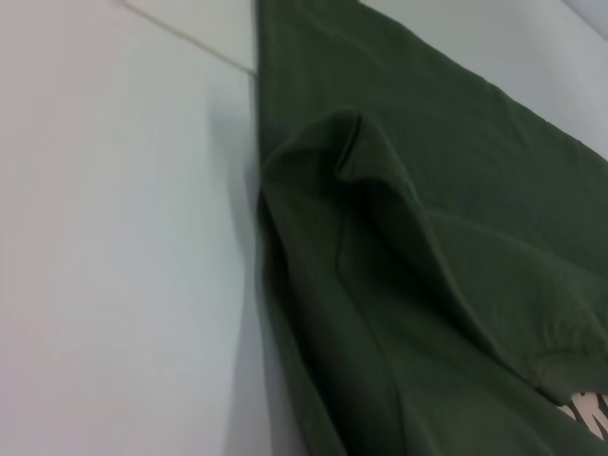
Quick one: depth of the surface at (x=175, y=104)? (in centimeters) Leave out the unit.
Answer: 27.0
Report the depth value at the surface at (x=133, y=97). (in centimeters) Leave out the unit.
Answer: 25.6
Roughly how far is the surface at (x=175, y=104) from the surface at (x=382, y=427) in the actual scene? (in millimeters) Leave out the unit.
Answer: 167
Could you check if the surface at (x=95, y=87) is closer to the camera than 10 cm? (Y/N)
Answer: N
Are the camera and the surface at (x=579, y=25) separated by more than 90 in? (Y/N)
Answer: N
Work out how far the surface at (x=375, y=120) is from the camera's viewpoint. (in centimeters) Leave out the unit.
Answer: 36.4
